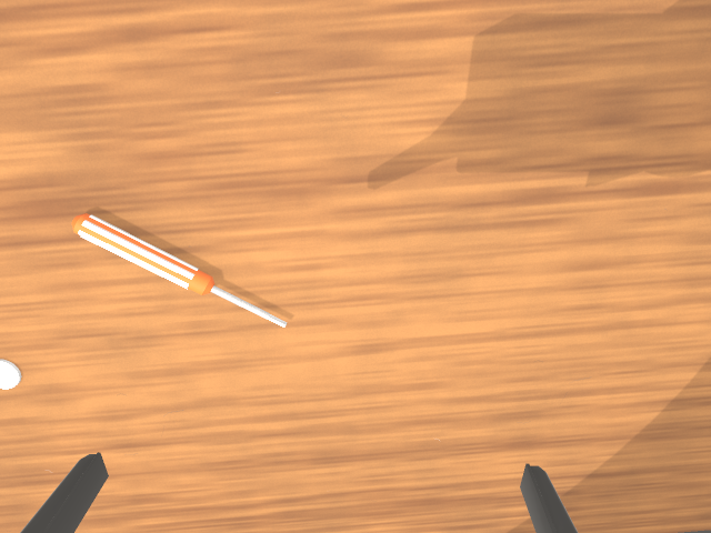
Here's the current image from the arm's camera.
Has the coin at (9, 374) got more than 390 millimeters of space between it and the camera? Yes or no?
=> No
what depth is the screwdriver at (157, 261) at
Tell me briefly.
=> The camera sees the screwdriver at (157, 261) at a depth of 201 millimeters.
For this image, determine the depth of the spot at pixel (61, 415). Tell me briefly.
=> The camera is separated from the spot at pixel (61, 415) by 243 millimeters.
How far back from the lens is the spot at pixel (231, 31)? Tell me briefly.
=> The camera sees the spot at pixel (231, 31) at a depth of 177 millimeters.
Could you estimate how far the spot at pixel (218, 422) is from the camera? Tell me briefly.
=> The spot at pixel (218, 422) lies at roughly 249 millimeters from the camera.
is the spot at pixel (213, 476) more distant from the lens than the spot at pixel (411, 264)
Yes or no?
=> Yes
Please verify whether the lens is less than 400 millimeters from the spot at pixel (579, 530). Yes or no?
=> Yes
